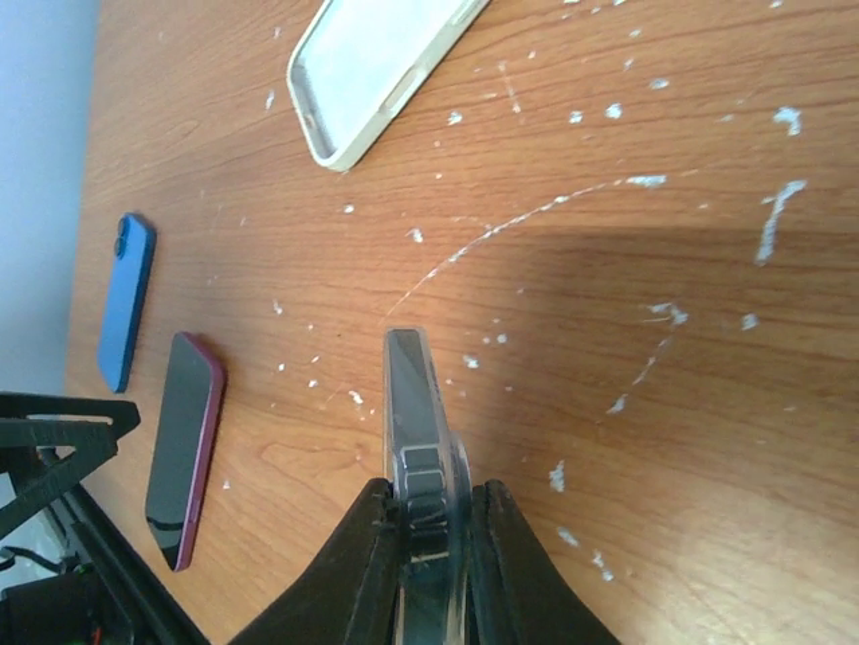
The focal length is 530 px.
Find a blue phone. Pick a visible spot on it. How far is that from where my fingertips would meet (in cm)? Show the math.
Where the fingertips would meet: at (437, 499), depth ≈ 9.6 cm
Blue phone: at (136, 238), depth ≈ 42.6 cm
Forward = object depth - fingertip depth = 42.6 - 9.6 = 33.0 cm
Right of the fingertips ≈ -24.1 cm
Down from the fingertips ≈ -9.9 cm
Distance = sqrt(forward^2 + right^2 + down^2) = sqrt(33.0^2 + (-24.1)^2 + (-9.9)^2) = 42.0 cm
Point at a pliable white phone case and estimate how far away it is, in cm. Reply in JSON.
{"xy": [365, 54], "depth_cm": 23.2}
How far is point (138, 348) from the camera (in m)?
0.43
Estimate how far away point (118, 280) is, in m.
0.45
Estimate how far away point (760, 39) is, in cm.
12.8
